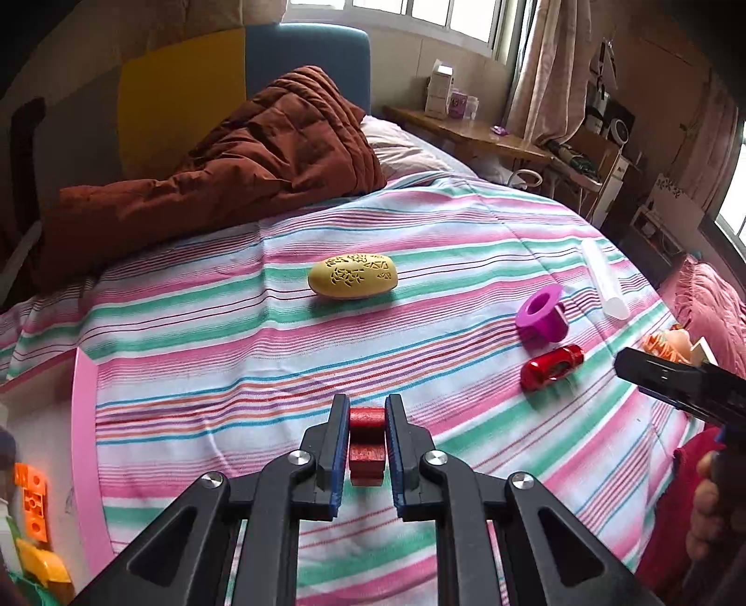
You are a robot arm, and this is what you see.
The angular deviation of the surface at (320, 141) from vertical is 60 deg.
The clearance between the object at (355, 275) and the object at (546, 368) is 12 cm.
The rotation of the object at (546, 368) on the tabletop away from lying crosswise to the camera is 15 deg.
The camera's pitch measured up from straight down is 44 deg.
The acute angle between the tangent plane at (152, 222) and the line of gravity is 3 deg.
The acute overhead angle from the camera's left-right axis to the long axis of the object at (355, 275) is 13 deg.
